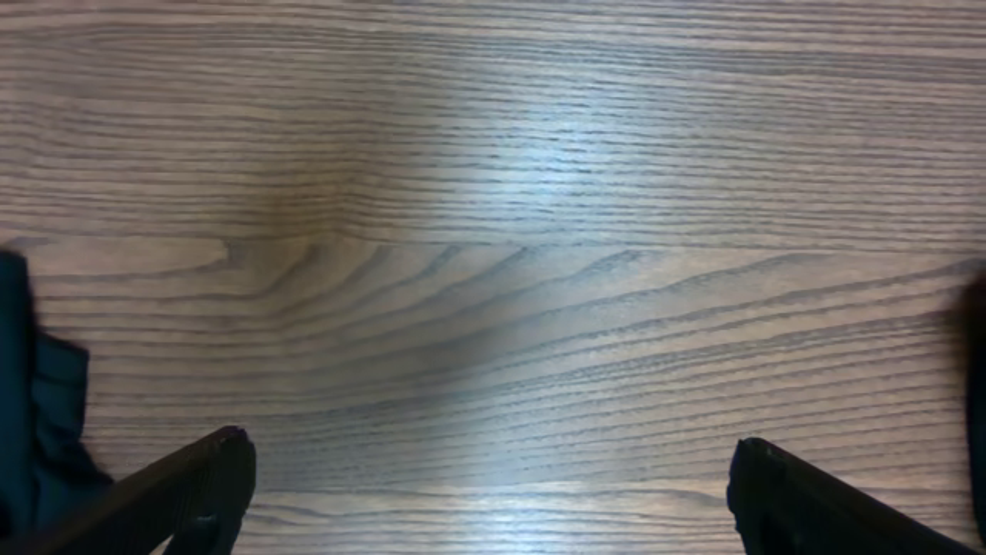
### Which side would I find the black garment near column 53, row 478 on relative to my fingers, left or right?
left

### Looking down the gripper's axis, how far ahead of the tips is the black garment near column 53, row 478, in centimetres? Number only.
8.5

